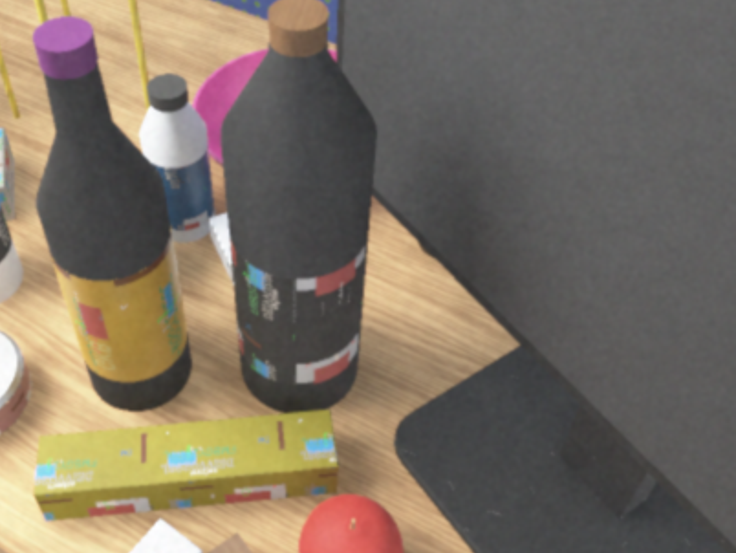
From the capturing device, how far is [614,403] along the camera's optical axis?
53.7 cm

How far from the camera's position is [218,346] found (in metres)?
0.69

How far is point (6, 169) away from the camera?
2.452ft

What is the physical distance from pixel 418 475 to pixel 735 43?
361 millimetres

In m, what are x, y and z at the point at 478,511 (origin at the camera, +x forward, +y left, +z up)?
(0.606, -0.071, -0.153)

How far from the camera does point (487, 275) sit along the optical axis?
1.925 ft

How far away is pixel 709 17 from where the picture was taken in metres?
0.36

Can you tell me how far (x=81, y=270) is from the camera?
1.717ft

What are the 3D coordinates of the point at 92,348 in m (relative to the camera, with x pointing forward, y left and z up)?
(0.592, 0.183, -0.048)

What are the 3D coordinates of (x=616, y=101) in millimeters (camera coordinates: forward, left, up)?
(425, -115, 82)

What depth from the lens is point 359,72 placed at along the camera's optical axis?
0.60 meters

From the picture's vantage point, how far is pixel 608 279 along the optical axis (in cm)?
48.9

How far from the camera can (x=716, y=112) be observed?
38.2cm
